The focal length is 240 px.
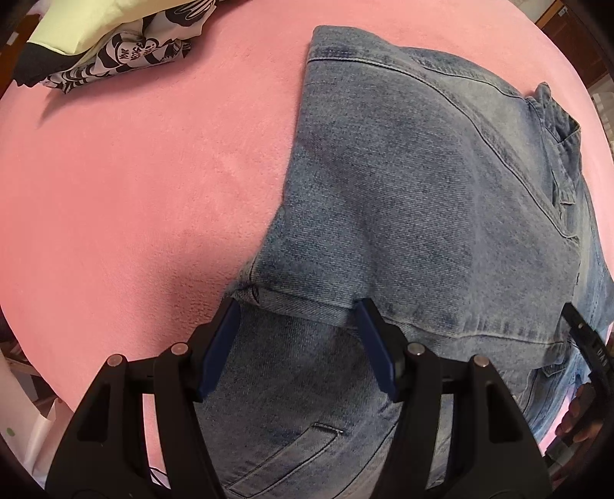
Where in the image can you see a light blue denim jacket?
(421,192)

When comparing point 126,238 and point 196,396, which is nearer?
point 196,396

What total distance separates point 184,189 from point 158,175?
3.2cm

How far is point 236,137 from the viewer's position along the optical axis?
16.4 cm

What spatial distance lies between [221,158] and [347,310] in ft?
0.471

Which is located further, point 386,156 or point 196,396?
point 386,156

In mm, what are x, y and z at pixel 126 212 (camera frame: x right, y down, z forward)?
(-152, -33, 159)

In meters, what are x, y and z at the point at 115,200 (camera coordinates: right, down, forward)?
(-0.170, -0.046, 0.159)

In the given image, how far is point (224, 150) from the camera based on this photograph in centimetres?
16.3

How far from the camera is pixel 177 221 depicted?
0.160 metres

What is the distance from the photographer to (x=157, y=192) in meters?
0.160

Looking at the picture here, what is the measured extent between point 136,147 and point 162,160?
42 millimetres

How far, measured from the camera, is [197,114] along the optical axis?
0.540 feet

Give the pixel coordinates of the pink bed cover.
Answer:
(134, 173)

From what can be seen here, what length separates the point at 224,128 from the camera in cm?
16.4

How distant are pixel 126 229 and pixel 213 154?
99 mm

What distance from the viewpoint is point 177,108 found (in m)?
0.165

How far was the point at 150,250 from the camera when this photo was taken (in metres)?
0.158
